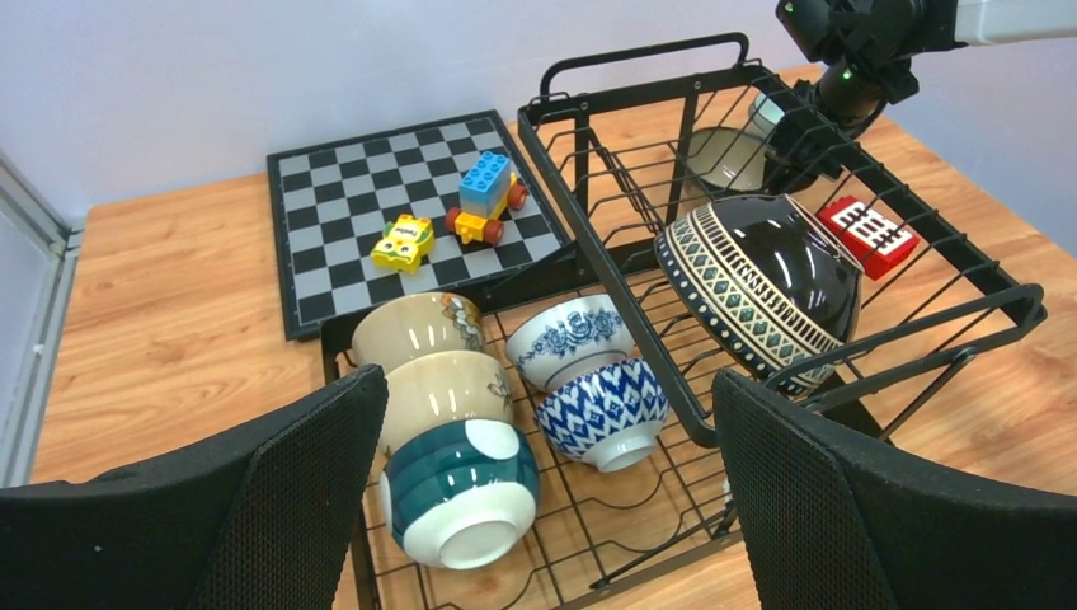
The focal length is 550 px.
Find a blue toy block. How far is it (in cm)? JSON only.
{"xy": [484, 184], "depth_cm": 58.3}
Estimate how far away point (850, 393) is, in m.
0.25
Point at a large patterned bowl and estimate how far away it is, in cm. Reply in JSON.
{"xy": [765, 273], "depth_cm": 23.7}
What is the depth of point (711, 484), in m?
0.47
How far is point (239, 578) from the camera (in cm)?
8.2
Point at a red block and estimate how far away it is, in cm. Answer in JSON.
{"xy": [873, 238], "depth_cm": 61.7}
